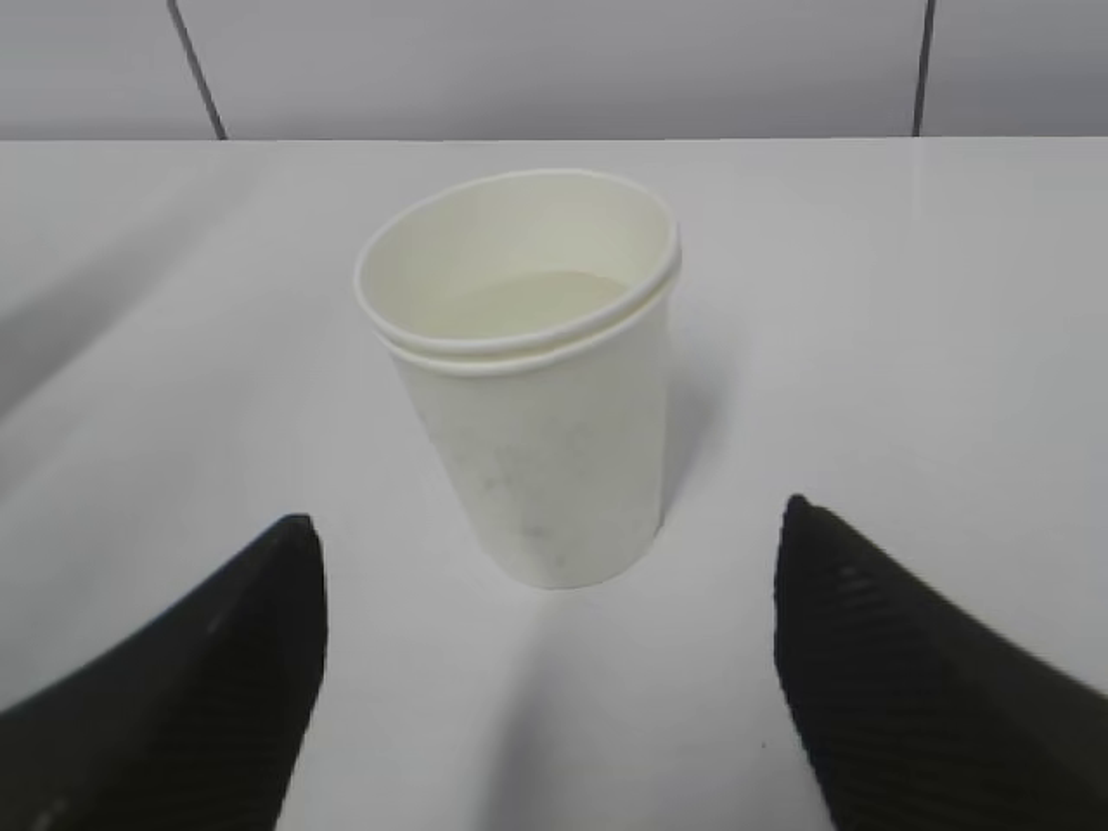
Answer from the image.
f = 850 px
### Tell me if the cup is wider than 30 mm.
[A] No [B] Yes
[B]

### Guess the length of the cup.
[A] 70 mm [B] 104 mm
[B]

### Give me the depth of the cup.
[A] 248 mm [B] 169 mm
[B]

